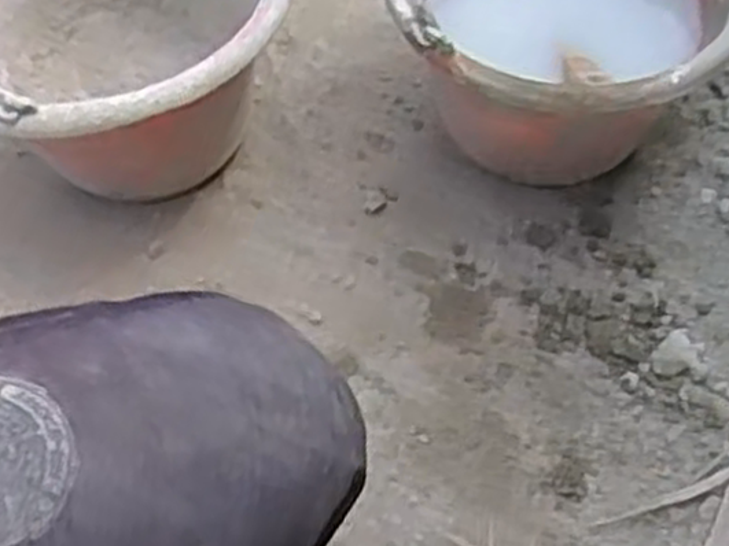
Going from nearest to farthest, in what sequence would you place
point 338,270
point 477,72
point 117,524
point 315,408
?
point 117,524 → point 315,408 → point 477,72 → point 338,270

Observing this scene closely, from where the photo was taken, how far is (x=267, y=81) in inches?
31.92

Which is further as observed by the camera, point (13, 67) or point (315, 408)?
point (13, 67)

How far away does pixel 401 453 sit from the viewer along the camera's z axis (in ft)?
2.19

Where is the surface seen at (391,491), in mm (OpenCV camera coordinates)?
(17, 134, 656)

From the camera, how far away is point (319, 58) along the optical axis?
2.696 ft

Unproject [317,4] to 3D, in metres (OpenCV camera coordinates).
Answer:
(-0.038, -0.217, 0.857)

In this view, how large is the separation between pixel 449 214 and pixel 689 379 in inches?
7.65

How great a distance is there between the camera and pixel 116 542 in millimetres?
375

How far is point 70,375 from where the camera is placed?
0.40m

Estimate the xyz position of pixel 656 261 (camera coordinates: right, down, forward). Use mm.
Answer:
(201, -8, 729)

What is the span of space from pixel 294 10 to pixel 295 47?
0.097 ft

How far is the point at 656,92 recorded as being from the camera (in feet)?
1.98

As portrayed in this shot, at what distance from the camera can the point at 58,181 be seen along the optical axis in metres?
0.78

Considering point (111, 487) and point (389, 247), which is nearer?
point (111, 487)

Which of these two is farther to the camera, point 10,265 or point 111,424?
point 10,265

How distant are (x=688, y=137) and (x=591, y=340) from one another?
18.0cm

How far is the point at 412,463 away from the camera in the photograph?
665 millimetres

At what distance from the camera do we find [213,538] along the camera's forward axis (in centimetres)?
39.2

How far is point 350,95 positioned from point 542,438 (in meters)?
0.30

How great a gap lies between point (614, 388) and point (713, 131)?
21.9 centimetres

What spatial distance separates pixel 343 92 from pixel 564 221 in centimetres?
19.5

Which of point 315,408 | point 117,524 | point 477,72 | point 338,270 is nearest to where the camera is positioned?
point 117,524
